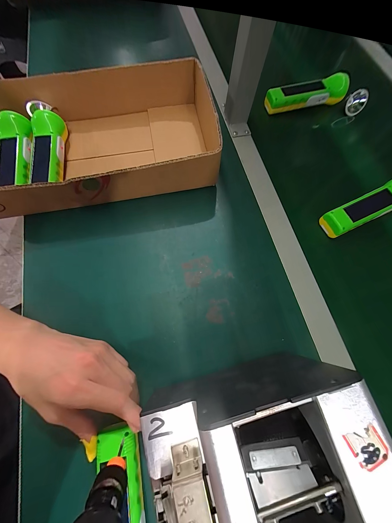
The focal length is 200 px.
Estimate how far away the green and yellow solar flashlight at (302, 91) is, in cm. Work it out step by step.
Opposite edges: (264, 105), (349, 85)
Physical size ≈ 18.7 cm
Apparent size = √((349 - 264)² + (105 - 85)²) = 87 px
Distance from the camera = focal length · physical size / apparent size = 200 · 18.7 / 87 = 43.0 cm
